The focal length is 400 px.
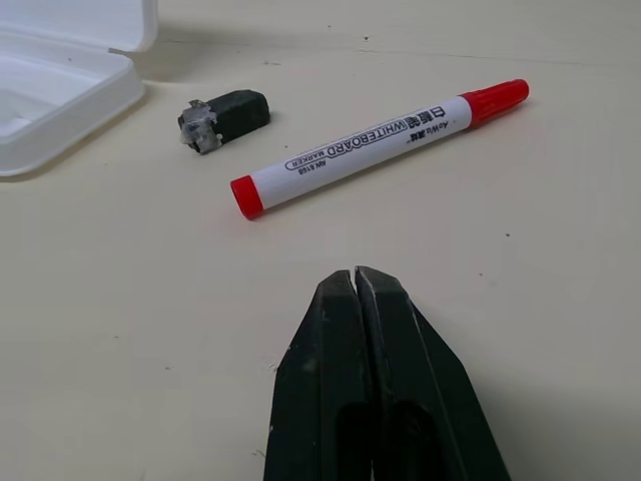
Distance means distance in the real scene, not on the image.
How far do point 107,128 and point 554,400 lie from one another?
0.718 feet

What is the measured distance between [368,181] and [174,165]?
0.088 meters

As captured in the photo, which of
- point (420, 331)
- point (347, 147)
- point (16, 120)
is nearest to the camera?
point (420, 331)

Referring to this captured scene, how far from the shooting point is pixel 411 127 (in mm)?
157

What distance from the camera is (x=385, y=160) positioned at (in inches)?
6.30

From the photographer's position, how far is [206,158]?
17.9 cm

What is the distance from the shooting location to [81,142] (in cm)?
19.4

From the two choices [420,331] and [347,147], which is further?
[347,147]

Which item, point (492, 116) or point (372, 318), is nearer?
point (372, 318)

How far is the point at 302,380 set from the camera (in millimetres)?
64

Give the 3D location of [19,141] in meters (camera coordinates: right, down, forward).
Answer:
(-0.125, -0.042, 0.165)

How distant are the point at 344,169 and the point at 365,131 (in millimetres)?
18

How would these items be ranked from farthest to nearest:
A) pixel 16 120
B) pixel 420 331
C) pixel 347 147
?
pixel 16 120
pixel 347 147
pixel 420 331

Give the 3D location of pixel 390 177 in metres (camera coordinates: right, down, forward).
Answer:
(0.030, -0.025, 0.158)

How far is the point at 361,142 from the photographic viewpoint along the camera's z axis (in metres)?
0.152

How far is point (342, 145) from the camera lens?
0.151m

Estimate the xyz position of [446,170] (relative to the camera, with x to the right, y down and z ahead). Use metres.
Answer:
(0.052, -0.028, 0.158)

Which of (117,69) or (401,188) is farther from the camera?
(117,69)

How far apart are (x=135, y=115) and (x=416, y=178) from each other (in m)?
0.150

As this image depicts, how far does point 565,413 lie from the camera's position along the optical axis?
95mm

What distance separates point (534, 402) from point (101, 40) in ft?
0.852

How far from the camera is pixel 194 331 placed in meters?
0.120
